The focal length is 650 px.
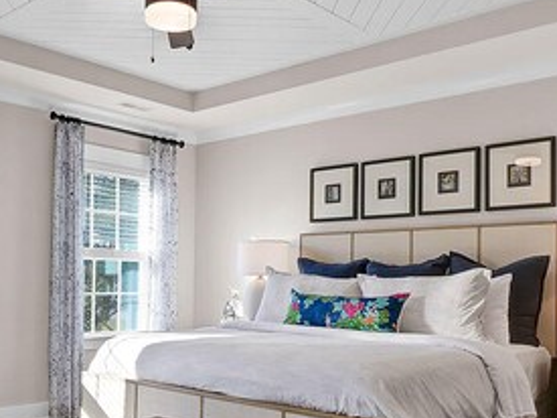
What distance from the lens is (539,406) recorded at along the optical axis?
3.74 m

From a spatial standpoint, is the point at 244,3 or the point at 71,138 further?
the point at 71,138

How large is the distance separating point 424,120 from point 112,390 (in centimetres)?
294

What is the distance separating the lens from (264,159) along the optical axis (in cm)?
588

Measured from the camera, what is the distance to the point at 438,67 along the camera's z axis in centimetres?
448

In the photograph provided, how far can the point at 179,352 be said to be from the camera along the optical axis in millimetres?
3235

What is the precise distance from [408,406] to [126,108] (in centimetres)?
382

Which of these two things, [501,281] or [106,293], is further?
[106,293]

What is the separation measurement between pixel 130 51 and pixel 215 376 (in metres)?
2.57

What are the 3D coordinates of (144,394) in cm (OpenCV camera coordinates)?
(-71, 99, 331)

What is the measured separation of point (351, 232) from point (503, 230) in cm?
120

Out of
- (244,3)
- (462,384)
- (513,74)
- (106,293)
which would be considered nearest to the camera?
(462,384)

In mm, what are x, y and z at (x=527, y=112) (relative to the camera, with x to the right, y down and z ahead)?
(1626, -613, 4434)

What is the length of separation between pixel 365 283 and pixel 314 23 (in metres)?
1.68

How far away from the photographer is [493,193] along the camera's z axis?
14.8 ft

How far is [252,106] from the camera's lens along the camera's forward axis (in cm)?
544

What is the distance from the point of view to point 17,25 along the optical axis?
4.12 meters

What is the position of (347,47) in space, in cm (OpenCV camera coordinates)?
(46, -107, 455)

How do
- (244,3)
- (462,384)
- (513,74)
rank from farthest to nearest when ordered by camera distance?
(513,74) > (244,3) > (462,384)

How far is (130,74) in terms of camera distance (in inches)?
201

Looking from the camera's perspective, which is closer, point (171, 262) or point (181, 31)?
point (181, 31)

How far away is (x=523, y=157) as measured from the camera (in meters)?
4.39

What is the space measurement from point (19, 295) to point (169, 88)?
6.81ft
